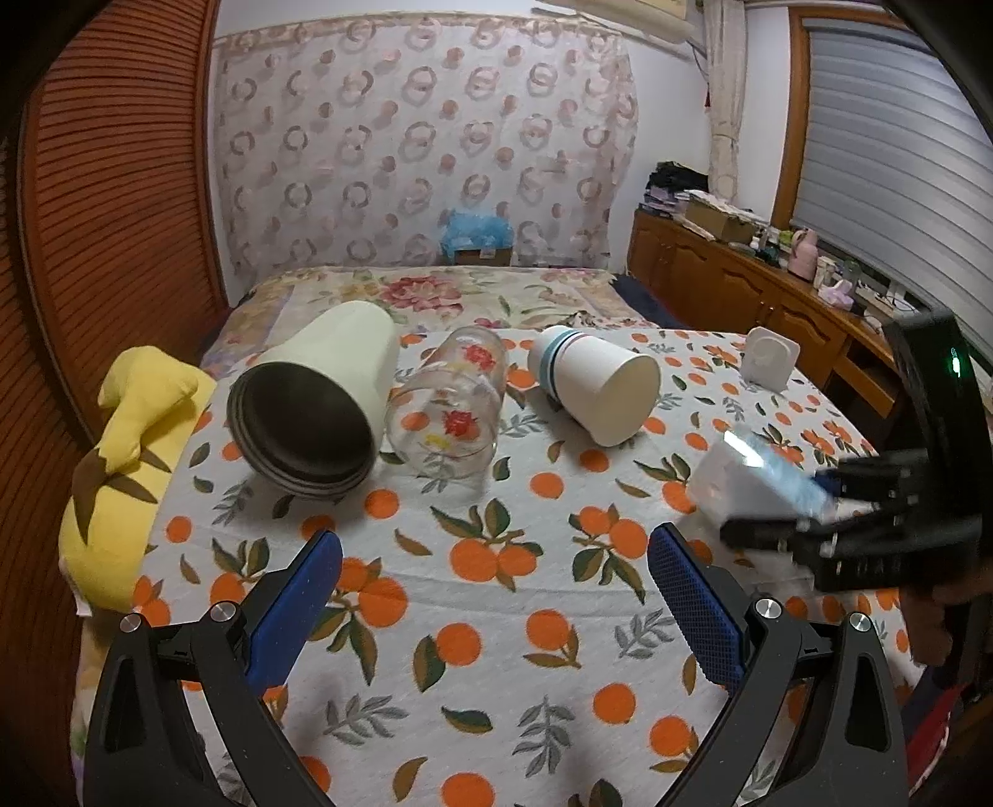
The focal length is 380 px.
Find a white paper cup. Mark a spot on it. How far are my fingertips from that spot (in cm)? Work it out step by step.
Where the fingertips would meet: pixel (494, 520), depth ≈ 13.1 cm
White paper cup: pixel (595, 385), depth ≈ 23.2 cm
Forward = object depth − fingertip depth = 23.2 − 13.1 = 10.1 cm
Right of the fingertips ≈ 6.3 cm
Down from the fingertips ≈ -5.7 cm
Straight-line distance = √(forward² + right² + down²) = √(10.1² + 6.3² + (-5.7)²) = 13.2 cm
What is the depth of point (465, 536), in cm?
20.3
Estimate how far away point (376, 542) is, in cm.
19.4
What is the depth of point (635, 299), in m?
1.298
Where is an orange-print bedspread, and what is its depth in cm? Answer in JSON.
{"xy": [496, 651], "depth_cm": 15.3}
